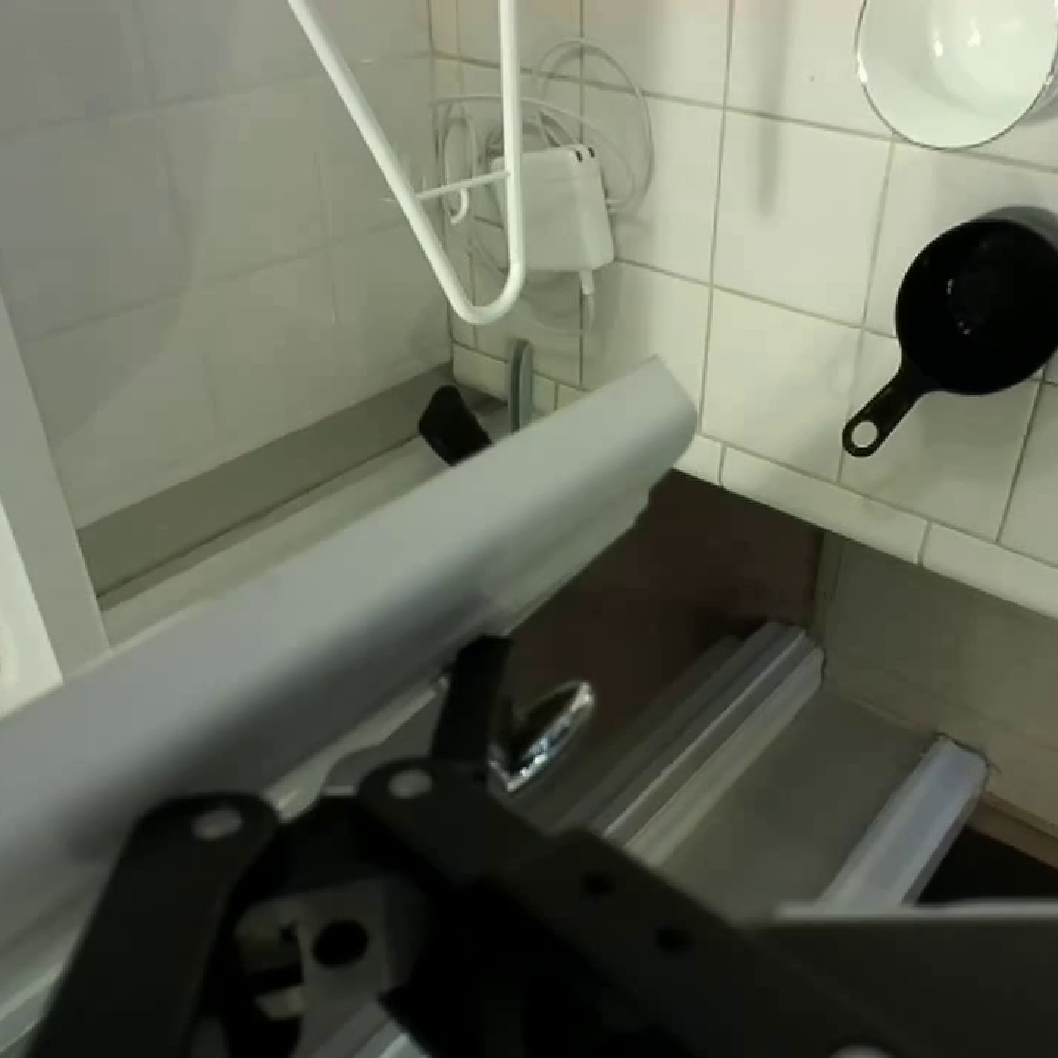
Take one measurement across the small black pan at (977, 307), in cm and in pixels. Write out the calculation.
Actual size ≈ 8.4 cm
Edges: (917, 255), (984, 395)
Size in pixels = √((984 − 917)² + (395 − 255)²) = 155 px
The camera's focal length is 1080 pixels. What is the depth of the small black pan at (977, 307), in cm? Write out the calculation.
Depth = focal length × actual size ÷ size in pixels = 1080 × 8.4 ÷ 155 = 58.5 cm
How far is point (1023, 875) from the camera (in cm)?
201.9
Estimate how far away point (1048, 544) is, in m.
0.66
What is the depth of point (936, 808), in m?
1.93
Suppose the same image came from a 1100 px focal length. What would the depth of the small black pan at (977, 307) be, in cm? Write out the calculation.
Depth = focal length × actual size ÷ size in pixels = 1100 × 8.4 ÷ 155 = 59.6 cm
